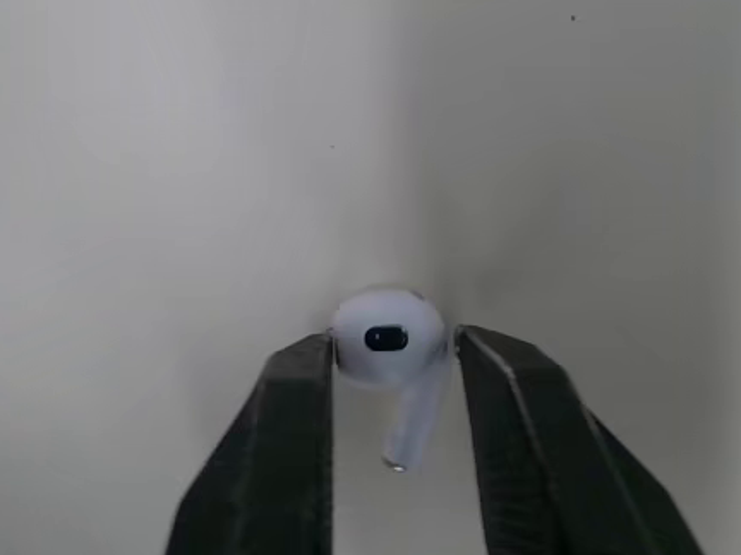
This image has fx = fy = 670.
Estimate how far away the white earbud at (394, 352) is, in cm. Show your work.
Physical span ≈ 2.5 cm
Edges: (365, 291), (431, 428)
Span in pixels = sqrt((431 - 365)^2 + (428 - 291)^2) = 152 px
Distance from the camera = focal length * physical span / span in pixels = 670 * 2.5 / 152 = 11.0 cm
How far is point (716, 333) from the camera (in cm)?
10.5
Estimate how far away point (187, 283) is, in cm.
10.5
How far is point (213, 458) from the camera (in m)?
0.071
